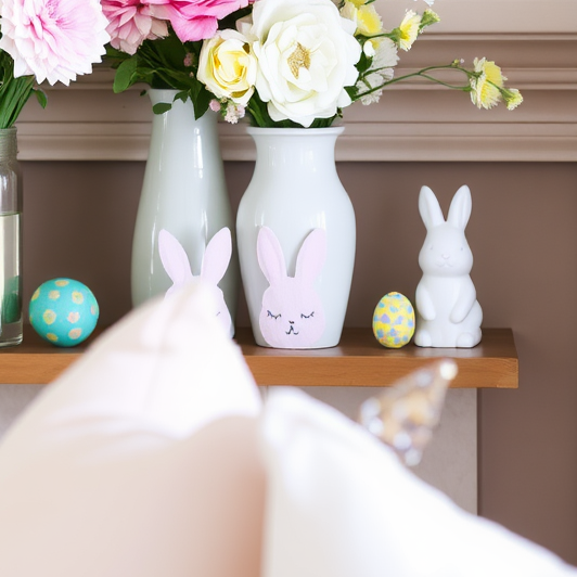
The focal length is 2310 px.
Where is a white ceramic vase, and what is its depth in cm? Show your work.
Pixel: (293, 216)
Edge pixels: (289, 129), (316, 345)
Size in the image = sqrt((316 - 289)^2 + (345 - 129)^2) = 218 px
True size: about 18.1 cm
Distance from the camera = focal length * true size / size in the image = 2310 * 18.1 / 218 = 191.8 cm
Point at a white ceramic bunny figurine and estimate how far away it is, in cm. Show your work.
Pixel: (447, 276)
Edge pixels: (448, 345), (461, 186)
Size in the image = sqrt((461 - 448)^2 + (345 - 186)^2) = 160 px
True size: about 13.5 cm
Distance from the camera = focal length * true size / size in the image = 2310 * 13.5 / 160 = 194.9 cm
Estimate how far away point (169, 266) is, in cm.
191.4
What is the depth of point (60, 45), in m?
1.749
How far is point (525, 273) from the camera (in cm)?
206.6
